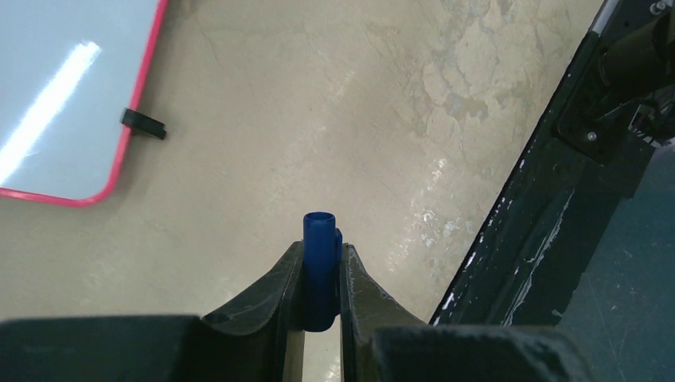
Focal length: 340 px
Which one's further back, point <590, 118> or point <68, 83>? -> point <590, 118>
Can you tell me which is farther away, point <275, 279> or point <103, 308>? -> point <103, 308>
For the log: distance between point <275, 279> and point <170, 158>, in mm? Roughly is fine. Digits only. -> 254
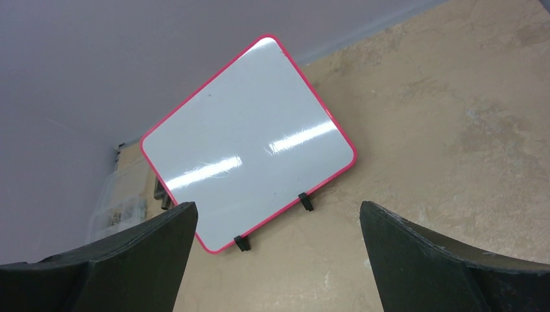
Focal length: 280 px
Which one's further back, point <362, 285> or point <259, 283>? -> point <259, 283>
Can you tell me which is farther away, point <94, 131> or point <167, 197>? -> point <94, 131>
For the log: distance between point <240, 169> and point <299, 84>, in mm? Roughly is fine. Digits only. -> 187
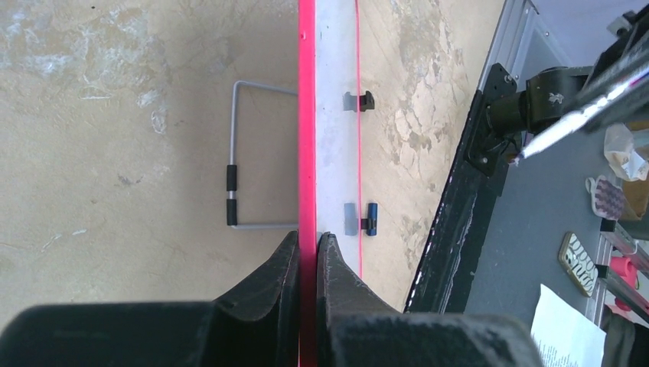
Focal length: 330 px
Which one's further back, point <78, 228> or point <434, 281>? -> point <434, 281>
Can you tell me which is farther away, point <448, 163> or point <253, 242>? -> point <448, 163>
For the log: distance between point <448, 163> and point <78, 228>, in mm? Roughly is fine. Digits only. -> 465
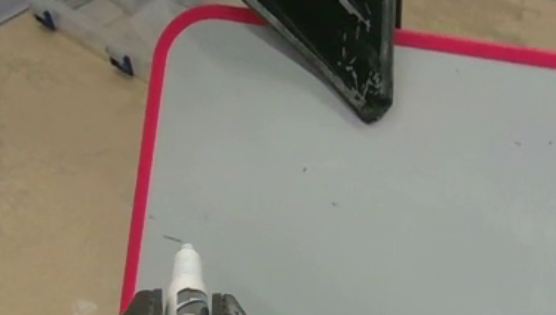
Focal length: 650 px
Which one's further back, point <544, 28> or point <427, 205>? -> point <544, 28>
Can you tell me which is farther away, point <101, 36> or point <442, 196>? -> point <101, 36>
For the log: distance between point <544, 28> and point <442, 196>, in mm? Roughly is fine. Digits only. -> 440
